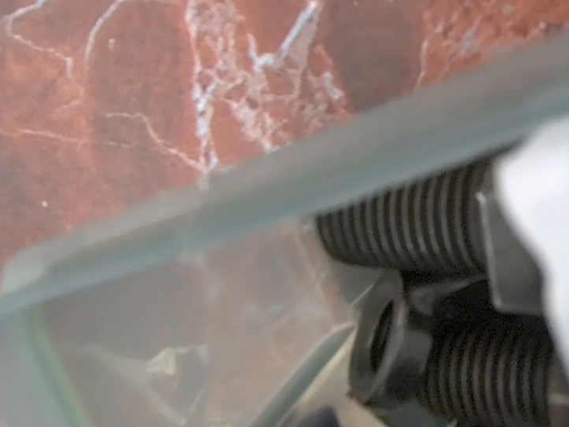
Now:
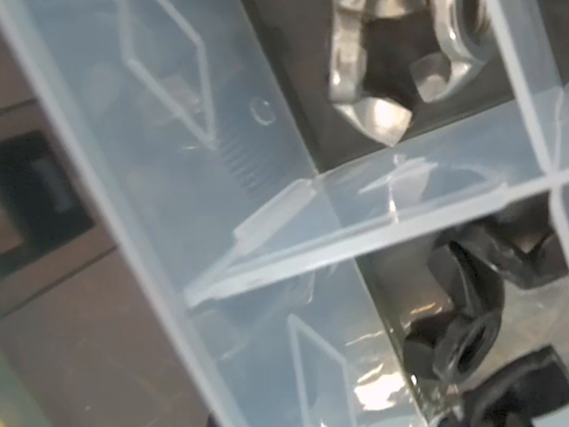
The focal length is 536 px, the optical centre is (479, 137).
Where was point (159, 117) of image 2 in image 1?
moved
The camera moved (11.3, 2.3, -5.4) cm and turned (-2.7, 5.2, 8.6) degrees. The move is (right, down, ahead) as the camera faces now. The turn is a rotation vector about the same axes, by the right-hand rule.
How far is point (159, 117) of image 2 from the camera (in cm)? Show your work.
In image 1: it moved, so can't triangulate
Depth: about 9.2 cm
